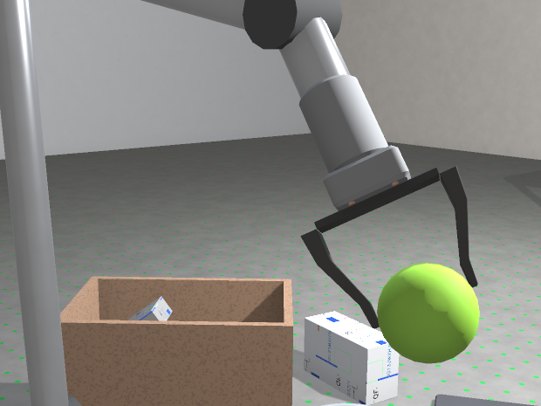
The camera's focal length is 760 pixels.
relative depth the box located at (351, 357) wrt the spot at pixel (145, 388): 10.6 inches
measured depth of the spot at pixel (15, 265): 78.0 inches
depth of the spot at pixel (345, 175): 21.5 inches
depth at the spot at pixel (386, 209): 108.7 inches
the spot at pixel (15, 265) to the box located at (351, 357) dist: 43.5 inches
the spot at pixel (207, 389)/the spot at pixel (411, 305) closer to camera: The spot at pixel (411, 305)
